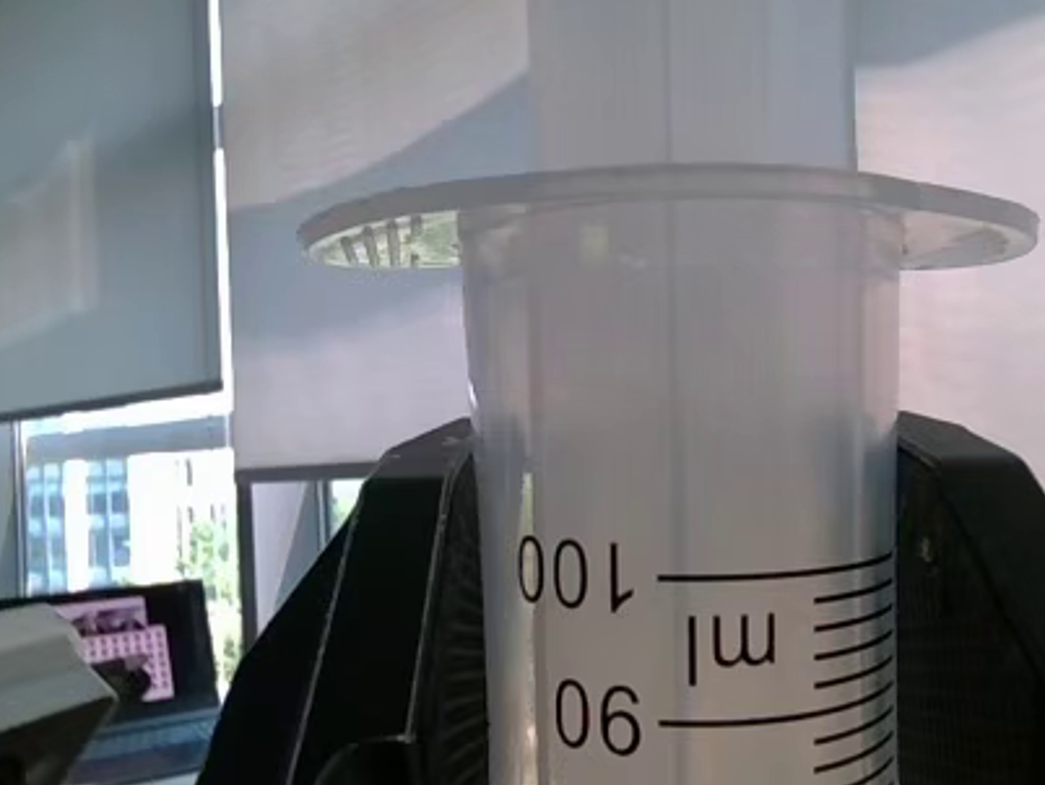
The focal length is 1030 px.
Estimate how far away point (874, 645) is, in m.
0.083
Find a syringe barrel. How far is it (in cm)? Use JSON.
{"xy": [684, 352], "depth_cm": 7.7}
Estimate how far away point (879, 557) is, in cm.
8.3
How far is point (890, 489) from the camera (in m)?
0.084
